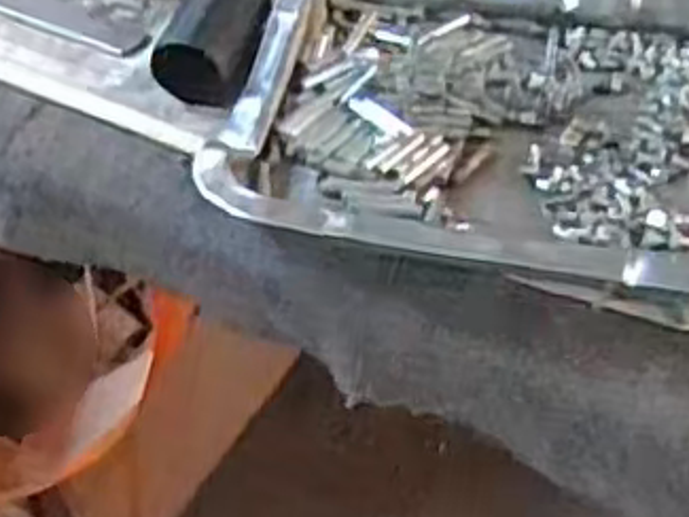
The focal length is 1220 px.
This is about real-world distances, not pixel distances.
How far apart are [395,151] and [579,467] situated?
0.461 ft

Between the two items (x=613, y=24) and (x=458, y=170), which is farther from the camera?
(x=613, y=24)

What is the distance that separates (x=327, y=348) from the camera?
47.5 centimetres

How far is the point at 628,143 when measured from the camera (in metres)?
0.486

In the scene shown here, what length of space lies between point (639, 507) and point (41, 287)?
66.0 centimetres

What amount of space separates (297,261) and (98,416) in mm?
386

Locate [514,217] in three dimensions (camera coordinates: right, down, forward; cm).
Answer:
(6.5, -1.6, 46.3)

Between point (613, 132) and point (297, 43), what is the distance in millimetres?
136

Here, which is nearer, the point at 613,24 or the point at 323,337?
the point at 323,337

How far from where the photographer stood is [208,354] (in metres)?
0.805

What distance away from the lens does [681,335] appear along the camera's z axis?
423 millimetres

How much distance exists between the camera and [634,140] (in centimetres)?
48.6

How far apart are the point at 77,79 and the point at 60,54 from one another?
0.023 metres

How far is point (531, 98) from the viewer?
506 millimetres

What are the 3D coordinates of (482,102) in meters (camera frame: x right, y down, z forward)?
(0.057, -0.064, 0.502)

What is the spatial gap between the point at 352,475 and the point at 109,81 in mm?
506

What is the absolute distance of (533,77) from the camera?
513 millimetres

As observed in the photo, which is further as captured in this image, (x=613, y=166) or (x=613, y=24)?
(x=613, y=24)

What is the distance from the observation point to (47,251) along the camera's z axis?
53.1 centimetres

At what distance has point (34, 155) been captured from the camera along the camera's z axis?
0.500m

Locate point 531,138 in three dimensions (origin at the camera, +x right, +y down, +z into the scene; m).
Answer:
(0.076, -0.049, 0.495)
